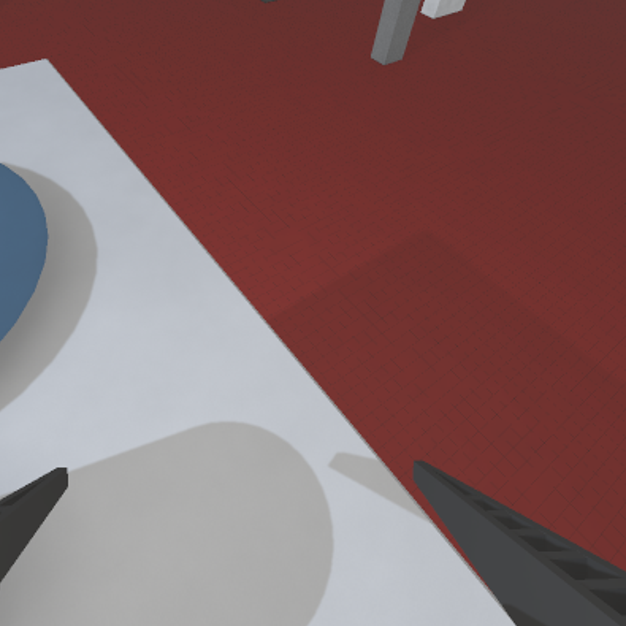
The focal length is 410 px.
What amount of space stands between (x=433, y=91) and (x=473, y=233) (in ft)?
2.58

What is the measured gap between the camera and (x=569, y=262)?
120.6 cm

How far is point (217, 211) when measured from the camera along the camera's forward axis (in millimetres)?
1121

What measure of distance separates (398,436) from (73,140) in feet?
2.48

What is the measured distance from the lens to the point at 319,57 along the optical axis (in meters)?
1.71

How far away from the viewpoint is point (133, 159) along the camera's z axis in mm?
1194

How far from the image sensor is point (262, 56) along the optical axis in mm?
1662

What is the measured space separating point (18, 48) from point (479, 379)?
2.01 meters

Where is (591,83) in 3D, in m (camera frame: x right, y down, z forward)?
(1.151, -0.967, 1.858)

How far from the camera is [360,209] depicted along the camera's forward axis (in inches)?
47.56

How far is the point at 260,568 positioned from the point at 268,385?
0.253 ft

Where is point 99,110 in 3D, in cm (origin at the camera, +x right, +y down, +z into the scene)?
(-74.1, -70.1, 131.1)

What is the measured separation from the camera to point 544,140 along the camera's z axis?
155.1 centimetres

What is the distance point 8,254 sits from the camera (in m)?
0.21

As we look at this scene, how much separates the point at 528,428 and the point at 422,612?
0.84 metres

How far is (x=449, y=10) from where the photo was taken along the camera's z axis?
2108 millimetres

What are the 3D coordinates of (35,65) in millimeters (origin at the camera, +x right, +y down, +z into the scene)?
(-255, -227, 340)
